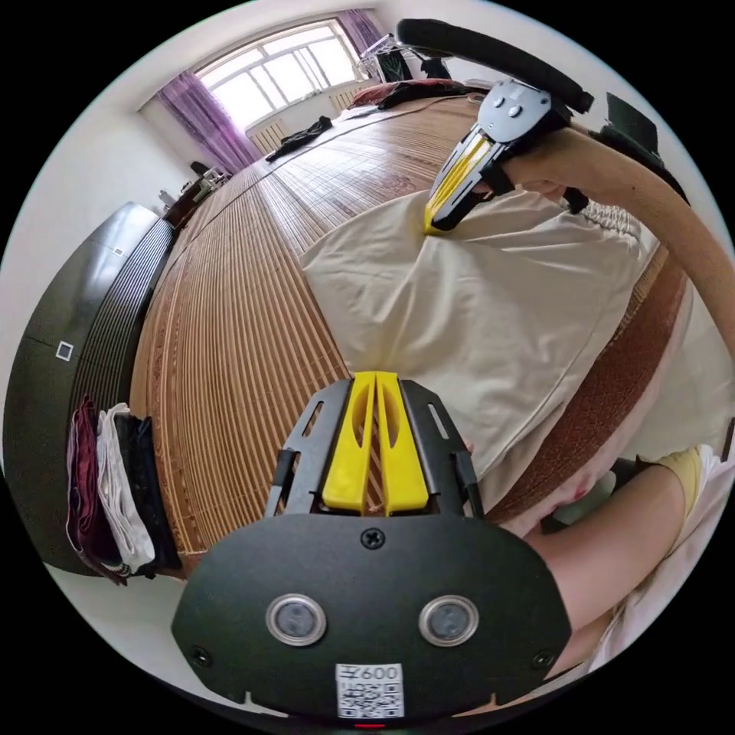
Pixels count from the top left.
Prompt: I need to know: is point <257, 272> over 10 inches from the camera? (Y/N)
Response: Y

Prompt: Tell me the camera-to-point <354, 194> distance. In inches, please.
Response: 18.1 inches

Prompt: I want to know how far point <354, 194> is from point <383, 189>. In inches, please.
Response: 3.2 inches

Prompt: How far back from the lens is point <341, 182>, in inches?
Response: 20.0 inches

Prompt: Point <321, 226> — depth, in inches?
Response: 18.0 inches

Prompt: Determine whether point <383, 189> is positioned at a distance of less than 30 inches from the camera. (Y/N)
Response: Y

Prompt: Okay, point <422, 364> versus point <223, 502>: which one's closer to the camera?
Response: point <422, 364>

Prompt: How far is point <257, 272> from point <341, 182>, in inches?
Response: 15.5 inches

